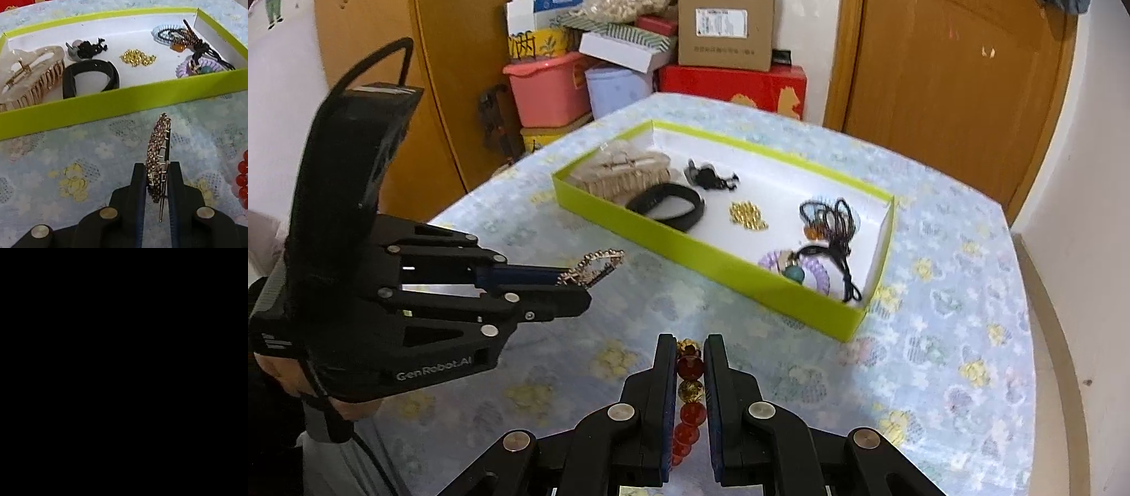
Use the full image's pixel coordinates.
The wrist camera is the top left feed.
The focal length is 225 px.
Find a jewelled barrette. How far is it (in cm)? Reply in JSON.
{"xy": [158, 152], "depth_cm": 11.9}
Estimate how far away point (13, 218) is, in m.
0.12
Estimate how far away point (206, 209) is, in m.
0.08
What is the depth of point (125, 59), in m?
0.24
